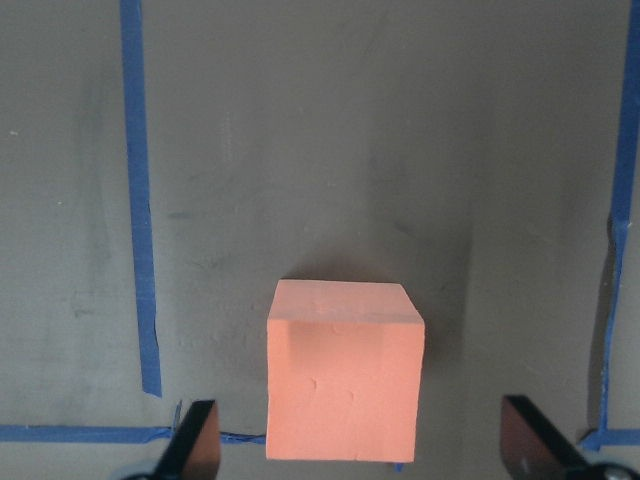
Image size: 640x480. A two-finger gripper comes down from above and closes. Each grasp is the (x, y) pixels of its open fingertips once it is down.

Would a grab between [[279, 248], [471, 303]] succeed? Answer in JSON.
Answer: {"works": false, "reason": "slips"}

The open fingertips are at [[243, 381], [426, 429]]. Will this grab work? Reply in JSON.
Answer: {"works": true}

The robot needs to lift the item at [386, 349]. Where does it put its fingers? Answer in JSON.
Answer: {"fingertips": [[252, 358], [429, 362]]}

